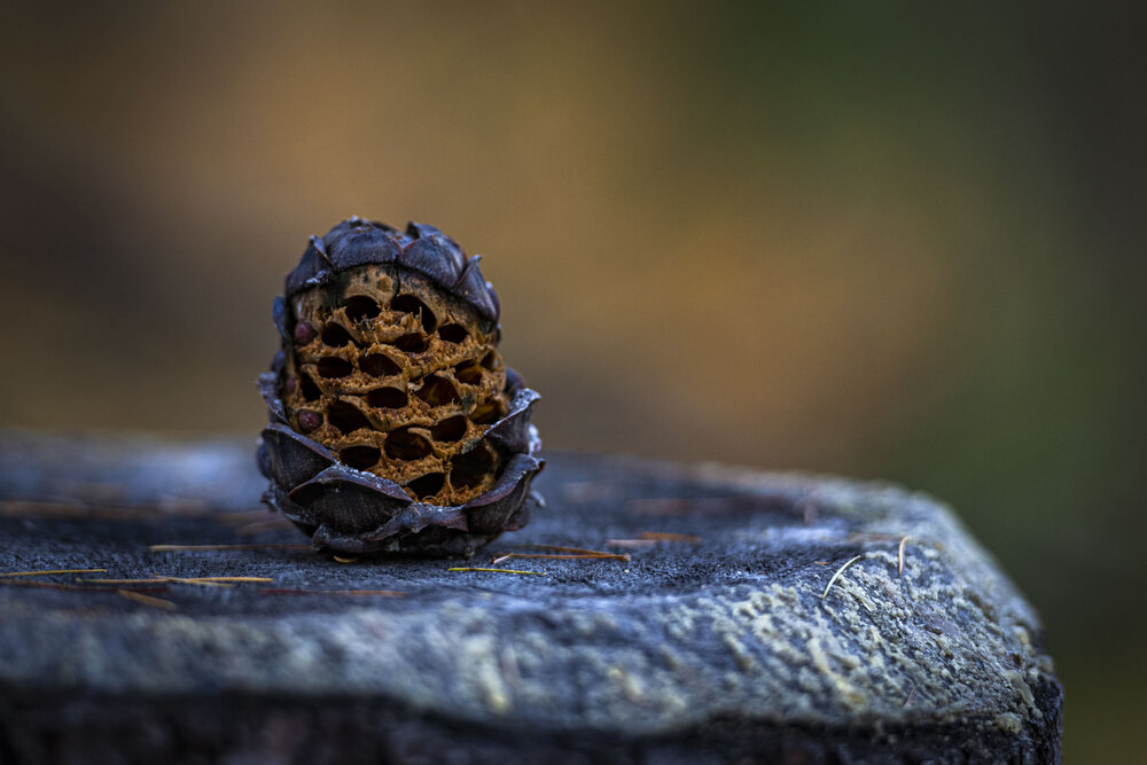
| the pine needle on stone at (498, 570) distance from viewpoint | 10.7 in |
